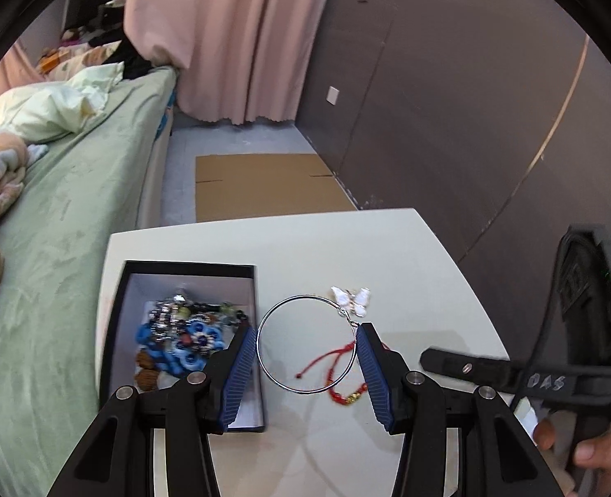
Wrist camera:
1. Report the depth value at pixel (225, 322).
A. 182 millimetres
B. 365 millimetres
A
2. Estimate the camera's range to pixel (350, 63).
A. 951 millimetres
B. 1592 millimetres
A
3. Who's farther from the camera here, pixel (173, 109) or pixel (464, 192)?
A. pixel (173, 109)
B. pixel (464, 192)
A
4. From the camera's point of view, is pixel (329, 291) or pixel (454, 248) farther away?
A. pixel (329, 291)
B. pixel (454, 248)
B
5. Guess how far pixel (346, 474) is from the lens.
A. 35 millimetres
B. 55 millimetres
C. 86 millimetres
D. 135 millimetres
D
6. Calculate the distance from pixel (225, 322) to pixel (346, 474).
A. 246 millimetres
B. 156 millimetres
B
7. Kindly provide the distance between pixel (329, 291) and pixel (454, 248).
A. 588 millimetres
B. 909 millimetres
A
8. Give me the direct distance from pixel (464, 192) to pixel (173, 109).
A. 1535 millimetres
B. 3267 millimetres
A
